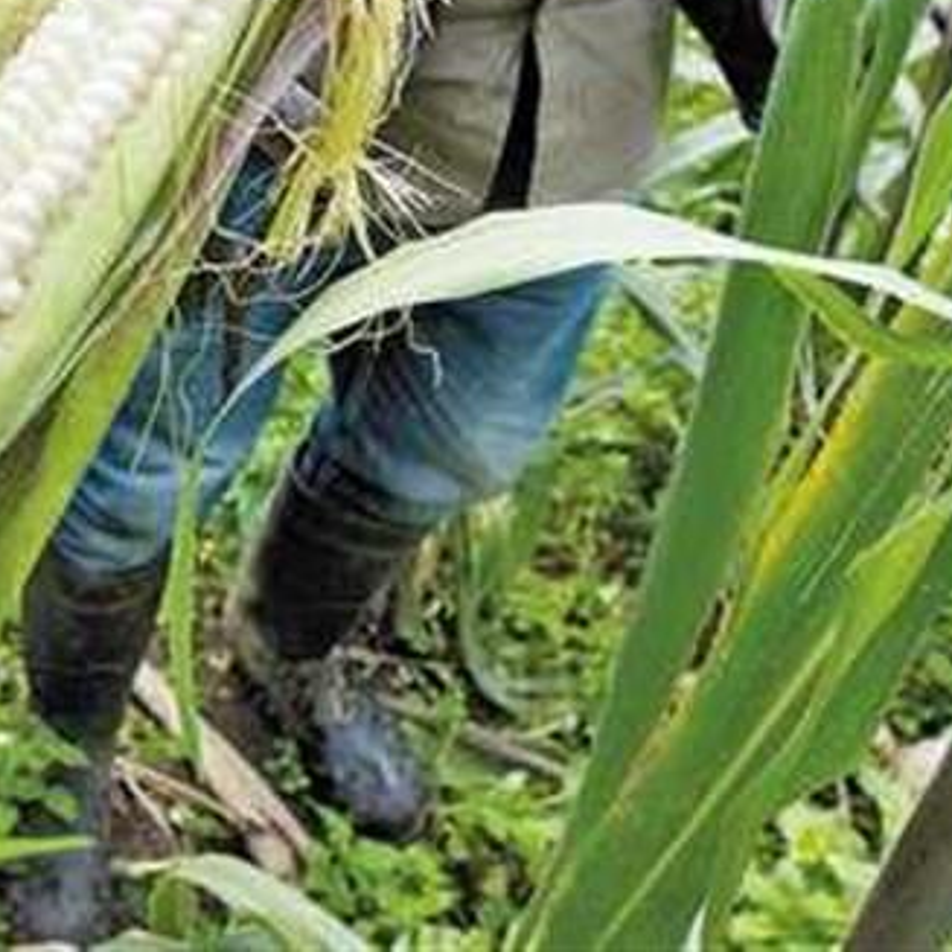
Based on this photo, what's the distance between the black boot @ [310, 636] and the blue jeans @ [374, 414]?
Answer:
~0.27 metres
Compute the depth of the blue jeans @ [374, 414] in camera coordinates.
Answer:
~2.83 metres
How far do you reckon the spot at [423, 697] is from the rubber boot @ [88, 720]?
Answer:
~0.45 metres
